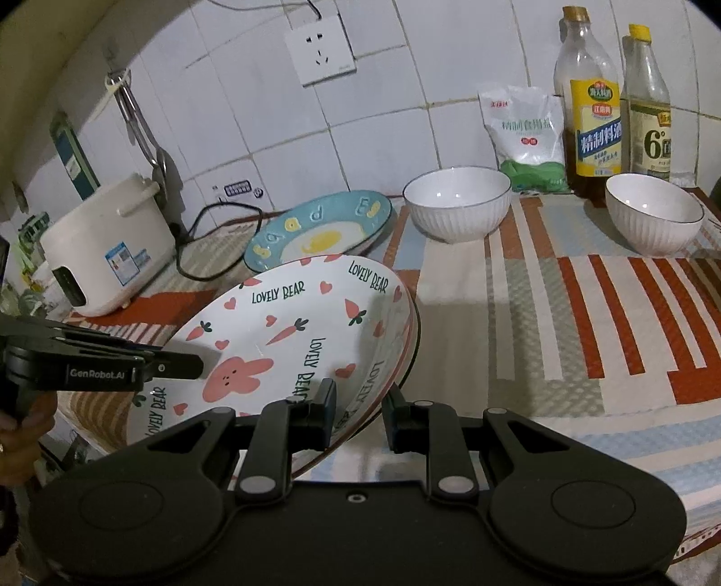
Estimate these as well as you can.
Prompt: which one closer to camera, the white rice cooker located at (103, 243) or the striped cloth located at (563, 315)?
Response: The striped cloth is closest.

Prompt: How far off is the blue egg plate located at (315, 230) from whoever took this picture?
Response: Approximately 46.5 cm.

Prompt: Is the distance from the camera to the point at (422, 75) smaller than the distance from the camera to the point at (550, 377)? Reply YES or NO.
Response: NO

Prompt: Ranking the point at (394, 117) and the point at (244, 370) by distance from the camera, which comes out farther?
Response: The point at (394, 117) is farther.

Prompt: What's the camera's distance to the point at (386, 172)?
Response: That's 48.1 cm.

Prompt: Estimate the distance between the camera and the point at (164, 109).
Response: Roughly 46.9 cm.

